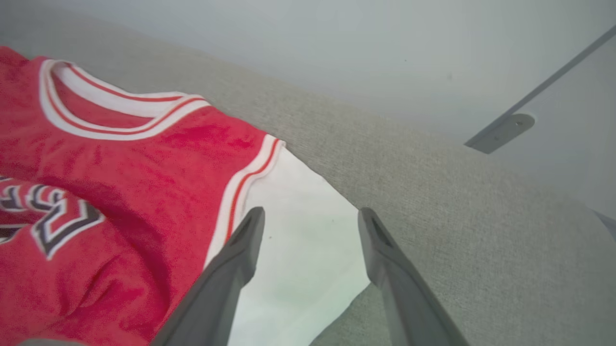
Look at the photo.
Relative to the camera, the surface at (115, 87) sits at a depth of 22.2 cm.
Relative to the camera, the surface at (147, 269) sits at a depth of 14.3 cm.
Relative to the camera, the surface at (139, 224) sits at a depth of 17.3 cm.
